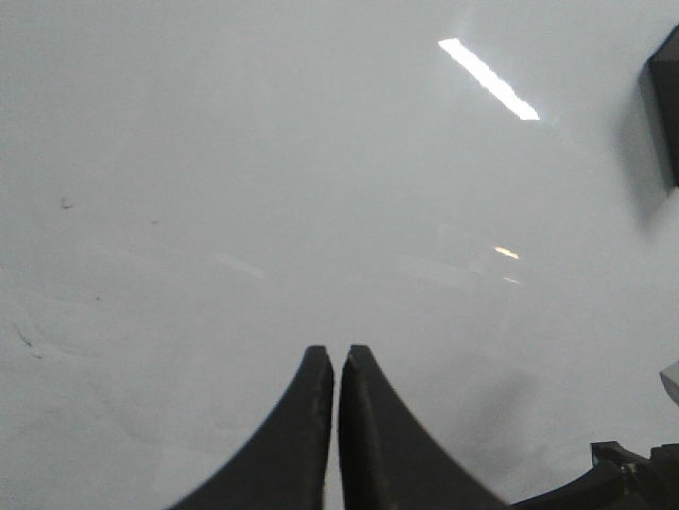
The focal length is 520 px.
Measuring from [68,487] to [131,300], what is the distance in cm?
7.6

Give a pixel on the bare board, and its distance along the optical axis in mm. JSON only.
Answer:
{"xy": [266, 159], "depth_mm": 238}

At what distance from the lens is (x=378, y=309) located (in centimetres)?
28.1

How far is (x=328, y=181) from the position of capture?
0.839ft

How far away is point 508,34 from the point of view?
0.325m

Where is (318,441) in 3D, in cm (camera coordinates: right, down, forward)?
(-0.3, 3.0, 7.7)

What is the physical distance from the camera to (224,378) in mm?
237

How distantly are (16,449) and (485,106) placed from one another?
0.286 meters

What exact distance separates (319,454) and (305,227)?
18.0cm

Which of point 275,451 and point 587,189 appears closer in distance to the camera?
point 275,451

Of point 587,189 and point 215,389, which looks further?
point 587,189

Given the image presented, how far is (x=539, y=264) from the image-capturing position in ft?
1.185

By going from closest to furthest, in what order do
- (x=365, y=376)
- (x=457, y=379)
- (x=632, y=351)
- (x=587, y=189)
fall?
(x=365, y=376) < (x=457, y=379) < (x=587, y=189) < (x=632, y=351)

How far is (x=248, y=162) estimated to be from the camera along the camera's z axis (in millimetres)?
233

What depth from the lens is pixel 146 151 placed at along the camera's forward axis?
0.686ft

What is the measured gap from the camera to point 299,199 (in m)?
0.248

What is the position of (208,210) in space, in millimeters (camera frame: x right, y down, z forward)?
(-57, -10, 226)

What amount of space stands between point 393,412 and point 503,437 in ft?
1.077
